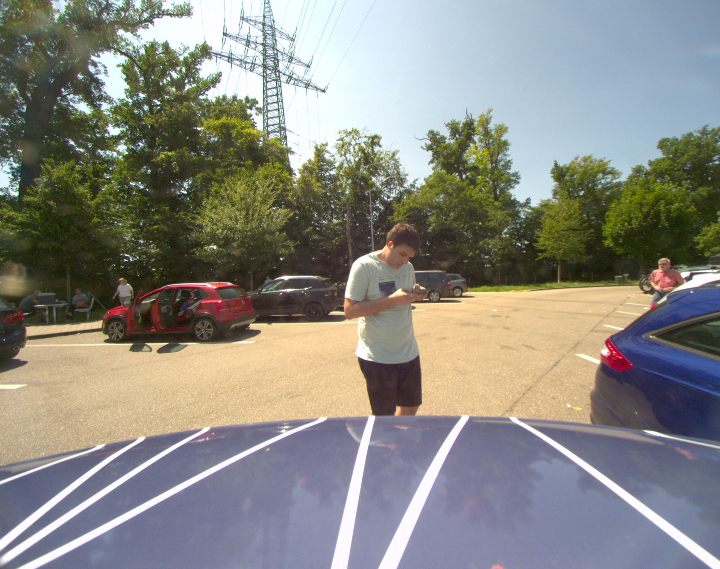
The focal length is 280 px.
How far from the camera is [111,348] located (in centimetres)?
743

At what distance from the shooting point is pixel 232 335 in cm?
846

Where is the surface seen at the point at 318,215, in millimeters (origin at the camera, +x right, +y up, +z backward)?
(-3857, 6597, -26336)

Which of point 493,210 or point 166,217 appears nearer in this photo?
point 166,217

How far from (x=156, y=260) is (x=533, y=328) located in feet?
73.7

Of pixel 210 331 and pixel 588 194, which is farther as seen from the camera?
pixel 588 194

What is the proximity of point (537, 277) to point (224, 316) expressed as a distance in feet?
121

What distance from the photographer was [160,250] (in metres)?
21.8

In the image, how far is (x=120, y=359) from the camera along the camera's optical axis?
642cm

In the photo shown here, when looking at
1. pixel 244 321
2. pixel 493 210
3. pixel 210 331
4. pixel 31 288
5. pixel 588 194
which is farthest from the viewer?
pixel 588 194

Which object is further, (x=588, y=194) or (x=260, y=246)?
(x=588, y=194)

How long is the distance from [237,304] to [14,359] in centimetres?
427

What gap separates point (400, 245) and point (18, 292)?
25886 mm

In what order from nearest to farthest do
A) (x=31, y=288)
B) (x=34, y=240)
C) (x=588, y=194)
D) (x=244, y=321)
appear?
1. (x=244, y=321)
2. (x=34, y=240)
3. (x=31, y=288)
4. (x=588, y=194)

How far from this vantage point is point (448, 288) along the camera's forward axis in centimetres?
1450

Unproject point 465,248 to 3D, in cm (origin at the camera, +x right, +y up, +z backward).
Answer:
(1013, 343, -2580)

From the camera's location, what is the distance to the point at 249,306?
8160 millimetres

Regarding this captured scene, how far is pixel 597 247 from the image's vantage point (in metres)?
36.7

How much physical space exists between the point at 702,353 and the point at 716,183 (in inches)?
2731

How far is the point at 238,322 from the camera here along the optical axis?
7469mm

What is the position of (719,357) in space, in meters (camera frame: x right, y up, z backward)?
(1.73, -0.35, -1.25)

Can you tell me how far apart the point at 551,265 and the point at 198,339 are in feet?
128

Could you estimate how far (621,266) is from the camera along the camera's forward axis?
120 ft
